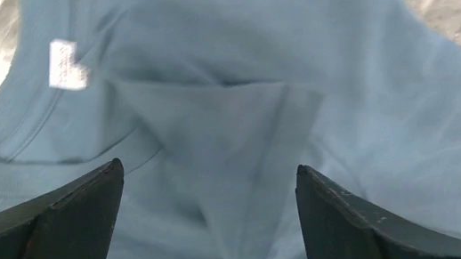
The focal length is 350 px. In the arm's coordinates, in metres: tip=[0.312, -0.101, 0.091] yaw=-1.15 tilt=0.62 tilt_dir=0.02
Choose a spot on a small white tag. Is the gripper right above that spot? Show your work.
Small white tag: at (68, 76)
Where the gripper would land: (183, 125)
Error right in the picture ~ -0.063 m
Error up in the picture ~ 0.030 m
Picture right, in the arm's axes = (cos(yaw), sin(yaw)) = (cos(-1.15), sin(-1.15)) = (0.408, -0.913)
Picture up, in the arm's axes = (-sin(yaw), cos(yaw)) = (0.913, 0.408)
Move = error right * picture right + error up * picture up = -0.063 * (0.408, -0.913) + 0.030 * (0.913, 0.408) = (0.002, 0.070) m
Goal = tip + move = (0.312, -0.101) + (0.002, 0.070) = (0.314, -0.031) m
Length of the move = sqrt(0.002**2 + 0.070**2) = 0.070 m
Lined up (within 0.02 m)? 0.070 >= 0.02, so no
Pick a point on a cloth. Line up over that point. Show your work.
Cloth: at (247, 56)
Where the gripper would land: (183, 125)
Error right in the picture ~ 0.043 m
Error up in the picture ~ 0.039 m
Picture right, in the arm's axes = (cos(yaw), sin(yaw)) = (cos(-1.15), sin(-1.15)) = (0.408, -0.913)
Picture up, in the arm's axes = (-sin(yaw), cos(yaw)) = (0.913, 0.408)
Move = error right * picture right + error up * picture up = 0.043 * (0.408, -0.913) + 0.039 * (0.913, 0.408) = (0.053, -0.023) m
Goal = tip + move = (0.312, -0.101) + (0.053, -0.023) = (0.365, -0.124) m
Length of the move = sqrt(0.053**2 + (-0.023)**2) = 0.058 m
Lined up before moving (within 0.02 m)? 0.058 >= 0.02, so no
